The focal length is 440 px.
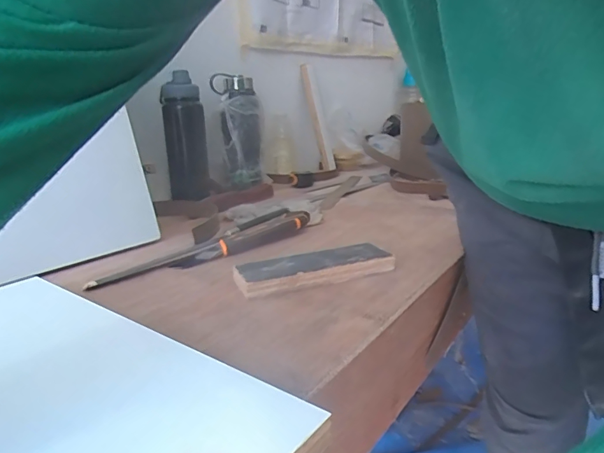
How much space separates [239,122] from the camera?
920 millimetres

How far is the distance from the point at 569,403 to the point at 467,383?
29.52 inches

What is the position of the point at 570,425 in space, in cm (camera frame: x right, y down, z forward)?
(37.1, 27.5, 60.2)

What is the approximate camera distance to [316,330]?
1.254ft

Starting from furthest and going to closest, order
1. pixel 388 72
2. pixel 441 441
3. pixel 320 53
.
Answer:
pixel 388 72 → pixel 320 53 → pixel 441 441

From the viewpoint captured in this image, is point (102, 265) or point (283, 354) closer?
point (283, 354)

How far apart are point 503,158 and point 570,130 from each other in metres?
0.049

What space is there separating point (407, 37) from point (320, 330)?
241mm

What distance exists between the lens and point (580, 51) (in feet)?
0.614

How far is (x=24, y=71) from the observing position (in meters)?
0.193

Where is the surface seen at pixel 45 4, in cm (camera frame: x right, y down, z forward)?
(-11.0, -9.5, 18.7)

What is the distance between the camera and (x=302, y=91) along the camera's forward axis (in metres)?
1.203

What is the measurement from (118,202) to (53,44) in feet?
1.321

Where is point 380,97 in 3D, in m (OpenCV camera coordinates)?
(0.279, -0.457, 1.544)

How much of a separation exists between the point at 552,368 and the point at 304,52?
3.267ft

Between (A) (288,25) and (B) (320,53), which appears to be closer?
(A) (288,25)

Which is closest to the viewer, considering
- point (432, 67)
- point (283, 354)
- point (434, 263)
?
point (432, 67)

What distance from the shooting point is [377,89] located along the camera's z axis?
1507 mm

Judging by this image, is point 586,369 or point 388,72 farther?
point 388,72

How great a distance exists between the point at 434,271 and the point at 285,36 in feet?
2.767

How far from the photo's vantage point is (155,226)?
2.102ft

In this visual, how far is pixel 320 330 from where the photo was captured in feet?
1.253

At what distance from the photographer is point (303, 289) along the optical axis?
46.1cm
